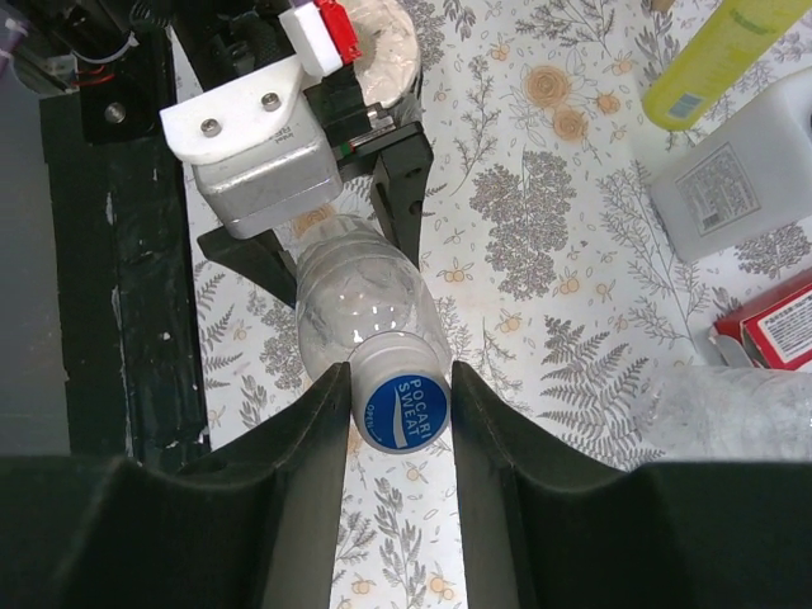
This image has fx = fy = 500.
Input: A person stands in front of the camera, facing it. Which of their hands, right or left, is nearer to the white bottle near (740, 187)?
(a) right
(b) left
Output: (b) left
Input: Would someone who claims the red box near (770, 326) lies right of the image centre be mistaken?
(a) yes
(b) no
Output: (b) no
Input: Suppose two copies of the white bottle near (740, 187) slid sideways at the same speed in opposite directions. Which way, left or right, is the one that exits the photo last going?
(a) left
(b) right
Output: (a) left
